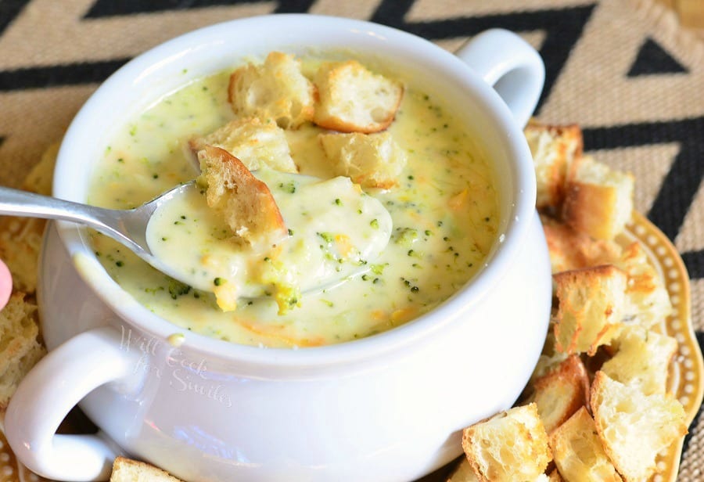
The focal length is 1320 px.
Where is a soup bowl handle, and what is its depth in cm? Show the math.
Position in the image: (508, 69)
Endpoints: (479, 34), (536, 105)
Size in the image = sqrt((536 - 479)^2 + (105 - 34)^2) = 91 px
Physical size ≈ 2.6 cm
Depth = focal length * physical size / size in the image = 1320 * 2.6 / 91 = 37.7 cm
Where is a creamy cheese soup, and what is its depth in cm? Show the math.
Position in the image: (363, 297)
Endpoints: (91, 200), (497, 235)
Size in the image = sqrt((497 - 91)^2 + (235 - 200)^2) = 408 px
Physical size ≈ 10.2 cm
Depth = focal length * physical size / size in the image = 1320 * 10.2 / 408 = 33.0 cm
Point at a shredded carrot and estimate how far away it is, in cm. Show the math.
Position in the image: (280, 336)
Endpoints: (238, 321), (324, 343)
Size in the image = sqrt((324 - 238)^2 + (343 - 321)^2) = 89 px
Physical size ≈ 2.0 cm
Depth = focal length * physical size / size in the image = 1320 * 2.0 / 89 = 29.7 cm
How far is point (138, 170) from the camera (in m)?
0.338
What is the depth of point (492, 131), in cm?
34.3
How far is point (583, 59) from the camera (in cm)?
49.6
